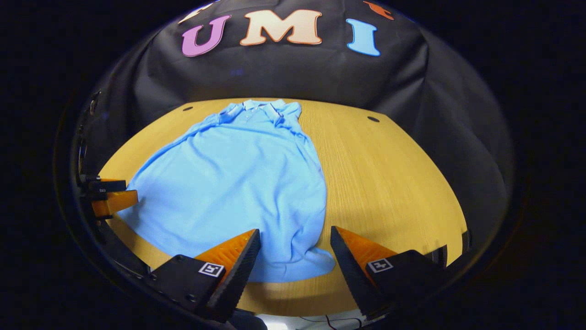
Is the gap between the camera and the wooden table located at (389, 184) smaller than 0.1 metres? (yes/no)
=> No
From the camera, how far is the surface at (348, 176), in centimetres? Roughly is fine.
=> 25
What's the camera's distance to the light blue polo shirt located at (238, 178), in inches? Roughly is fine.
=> 9
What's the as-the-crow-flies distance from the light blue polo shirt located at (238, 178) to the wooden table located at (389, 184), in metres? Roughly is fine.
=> 0.28
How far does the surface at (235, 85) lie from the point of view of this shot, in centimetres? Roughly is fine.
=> 55
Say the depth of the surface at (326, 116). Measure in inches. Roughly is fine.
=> 18
